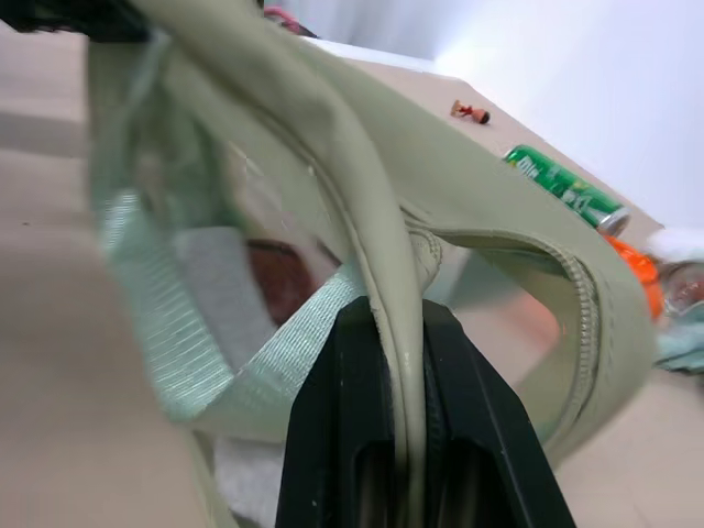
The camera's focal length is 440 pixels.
how far away is the spot at pixel <656, 205> from the camera in this shot
Say it as you would aloud.
Answer:
fifty-nine centimetres
how far away is the spot at pixel <272, 132> from the camera in this shot
Say it as you would aloud.
Answer:
twelve centimetres
how far away is the spot at pixel <463, 363> from the camera in this shot
Say it as you would aloud.
Answer:
seven centimetres
how far away is the spot at pixel <260, 381> from the camera in this shot
Say it as you would aloud.
Answer:
ten centimetres
how far away is the spot at pixel <334, 95> from the camera in this shot
Say it as you would aloud.
Answer:
eleven centimetres
how far away is the spot at pixel <398, 266> from the camera in this shot
Say it as you would aloud.
Answer:
eight centimetres
